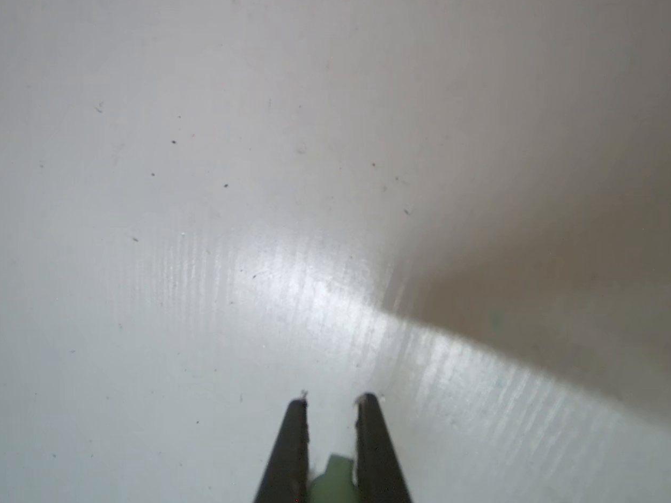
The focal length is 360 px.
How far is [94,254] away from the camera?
0.565 ft

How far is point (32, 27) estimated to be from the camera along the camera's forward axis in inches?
5.74

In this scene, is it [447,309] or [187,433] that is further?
[187,433]

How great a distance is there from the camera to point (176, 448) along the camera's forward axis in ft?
0.623

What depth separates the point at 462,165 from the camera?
10.0 centimetres

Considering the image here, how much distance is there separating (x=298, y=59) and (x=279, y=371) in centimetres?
10.9

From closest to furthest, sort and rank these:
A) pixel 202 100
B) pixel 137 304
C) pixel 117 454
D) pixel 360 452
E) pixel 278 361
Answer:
pixel 360 452, pixel 202 100, pixel 278 361, pixel 137 304, pixel 117 454

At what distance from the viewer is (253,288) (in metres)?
0.141

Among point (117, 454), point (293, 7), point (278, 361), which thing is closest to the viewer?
point (293, 7)

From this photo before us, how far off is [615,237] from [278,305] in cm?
10.5

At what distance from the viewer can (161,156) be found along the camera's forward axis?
0.139 metres

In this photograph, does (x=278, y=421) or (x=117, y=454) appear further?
(x=117, y=454)

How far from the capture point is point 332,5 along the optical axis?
0.324ft

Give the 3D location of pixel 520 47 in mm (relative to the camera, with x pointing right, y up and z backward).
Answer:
(46, 48, -86)

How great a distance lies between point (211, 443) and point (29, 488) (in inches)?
8.03

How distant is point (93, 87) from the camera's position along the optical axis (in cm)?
14.2

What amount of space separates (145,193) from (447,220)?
120mm

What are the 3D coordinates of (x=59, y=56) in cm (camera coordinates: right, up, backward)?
(-11.8, 7.8, -14.5)

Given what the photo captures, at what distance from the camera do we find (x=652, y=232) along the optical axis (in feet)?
0.292

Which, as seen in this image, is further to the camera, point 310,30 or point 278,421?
point 278,421

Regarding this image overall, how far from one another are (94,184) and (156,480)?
0.151m

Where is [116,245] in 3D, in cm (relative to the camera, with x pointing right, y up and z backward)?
(-10.0, 0.3, -16.4)
